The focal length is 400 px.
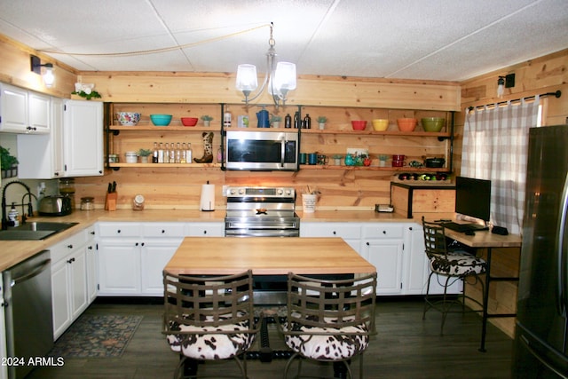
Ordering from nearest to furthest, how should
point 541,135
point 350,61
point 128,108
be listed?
point 541,135
point 350,61
point 128,108

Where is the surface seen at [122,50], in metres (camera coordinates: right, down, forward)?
(-1.40, -1.21, 3.44)

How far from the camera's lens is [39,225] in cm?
353

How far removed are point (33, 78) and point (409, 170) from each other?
3.85m

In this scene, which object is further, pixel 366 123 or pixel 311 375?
pixel 366 123

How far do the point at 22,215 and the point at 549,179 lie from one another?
413cm

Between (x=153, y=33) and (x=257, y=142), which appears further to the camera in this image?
(x=257, y=142)

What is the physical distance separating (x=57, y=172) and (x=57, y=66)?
1.05 m

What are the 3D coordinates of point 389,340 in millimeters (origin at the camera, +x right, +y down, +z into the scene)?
(888, 1274, 3359)

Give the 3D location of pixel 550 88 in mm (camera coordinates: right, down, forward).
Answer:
(2141, -812, 3193)

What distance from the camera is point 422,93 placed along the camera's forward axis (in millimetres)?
4543

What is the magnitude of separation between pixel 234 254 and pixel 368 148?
8.78 feet

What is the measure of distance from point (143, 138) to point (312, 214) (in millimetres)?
2095

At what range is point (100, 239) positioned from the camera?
3.94 meters

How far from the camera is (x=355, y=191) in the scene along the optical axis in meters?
4.75

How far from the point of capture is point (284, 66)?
2.40 meters

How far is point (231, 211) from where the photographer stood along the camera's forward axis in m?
4.44

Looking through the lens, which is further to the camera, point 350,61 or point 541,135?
point 350,61

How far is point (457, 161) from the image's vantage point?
457 cm

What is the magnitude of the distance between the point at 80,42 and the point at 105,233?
5.87 feet

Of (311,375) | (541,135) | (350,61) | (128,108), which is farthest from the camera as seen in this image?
(128,108)

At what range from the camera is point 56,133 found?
3752 mm

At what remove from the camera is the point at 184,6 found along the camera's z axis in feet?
7.86
